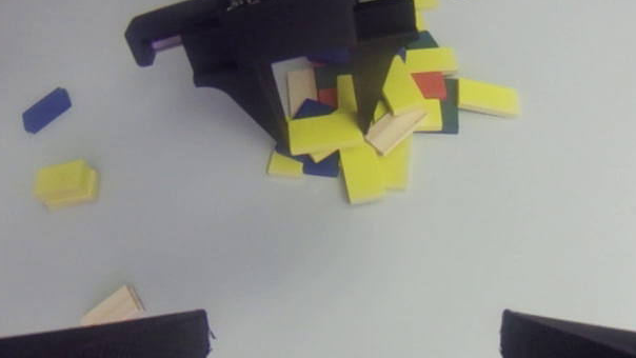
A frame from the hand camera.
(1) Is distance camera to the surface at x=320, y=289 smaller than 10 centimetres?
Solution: no
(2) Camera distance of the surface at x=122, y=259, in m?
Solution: 0.29 metres
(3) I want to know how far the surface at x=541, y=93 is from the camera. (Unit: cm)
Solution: 31 centimetres
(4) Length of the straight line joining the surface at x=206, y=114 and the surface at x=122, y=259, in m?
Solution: 0.12 metres
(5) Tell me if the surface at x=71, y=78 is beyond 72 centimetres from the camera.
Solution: no
